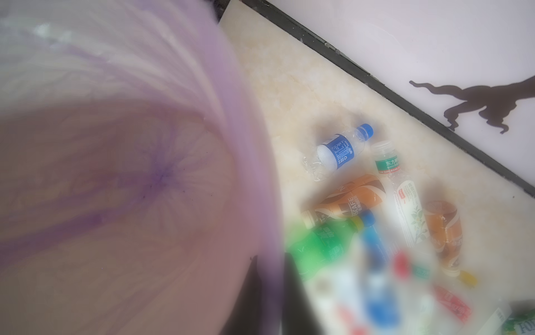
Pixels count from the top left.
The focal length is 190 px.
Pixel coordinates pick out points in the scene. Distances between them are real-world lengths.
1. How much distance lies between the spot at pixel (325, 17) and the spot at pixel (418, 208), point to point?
39.9 centimetres.
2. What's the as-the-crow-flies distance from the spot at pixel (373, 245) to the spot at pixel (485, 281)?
38.3 centimetres.
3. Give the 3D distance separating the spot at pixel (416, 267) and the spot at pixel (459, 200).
21.0 centimetres.
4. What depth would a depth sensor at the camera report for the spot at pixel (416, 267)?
39.6 centimetres.
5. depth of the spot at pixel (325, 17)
36.7 centimetres.
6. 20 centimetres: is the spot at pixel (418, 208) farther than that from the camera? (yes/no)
Yes.
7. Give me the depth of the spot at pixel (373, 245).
37.5 centimetres.
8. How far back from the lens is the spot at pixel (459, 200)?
46.4 centimetres.
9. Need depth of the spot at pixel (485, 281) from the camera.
47.8 centimetres.
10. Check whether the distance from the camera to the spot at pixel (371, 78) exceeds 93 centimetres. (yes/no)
No.
